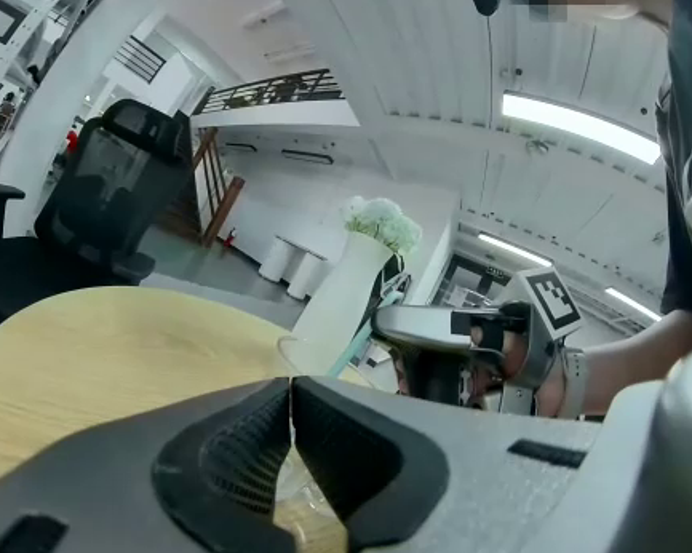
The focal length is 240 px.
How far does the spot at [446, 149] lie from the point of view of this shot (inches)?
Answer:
Depth: 108.3 in.
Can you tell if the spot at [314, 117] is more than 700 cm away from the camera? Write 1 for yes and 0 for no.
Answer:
0
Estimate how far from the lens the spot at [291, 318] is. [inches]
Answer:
The camera is 118.2 in from the spot at [291, 318].
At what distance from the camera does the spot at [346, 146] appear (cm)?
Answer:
The spot at [346, 146] sits about 369.2 cm away.
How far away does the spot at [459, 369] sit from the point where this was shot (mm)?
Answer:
Roughly 214 mm from the viewpoint.
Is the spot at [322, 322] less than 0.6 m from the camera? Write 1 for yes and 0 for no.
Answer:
1
